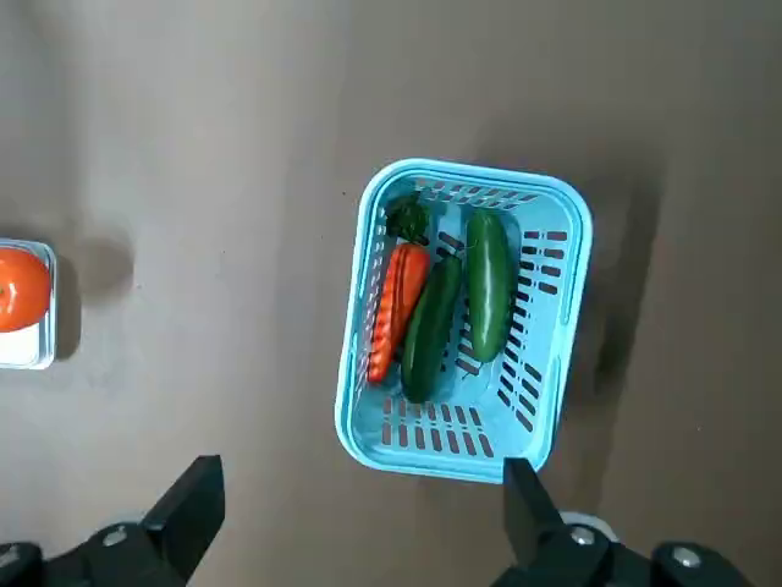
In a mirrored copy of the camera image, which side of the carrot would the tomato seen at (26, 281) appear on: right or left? right
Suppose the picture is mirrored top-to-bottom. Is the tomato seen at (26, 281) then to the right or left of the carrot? left
